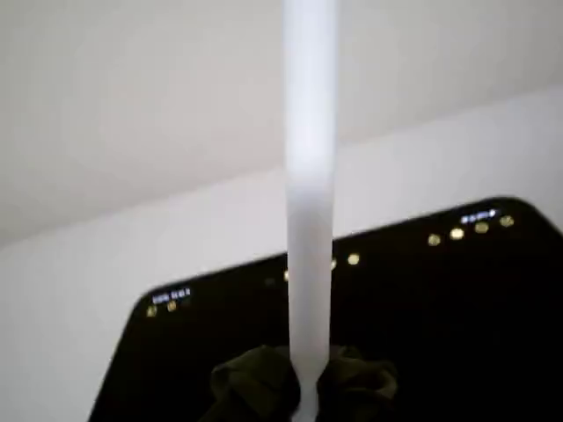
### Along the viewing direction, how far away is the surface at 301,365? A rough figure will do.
4 inches.

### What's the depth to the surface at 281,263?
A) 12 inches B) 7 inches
B

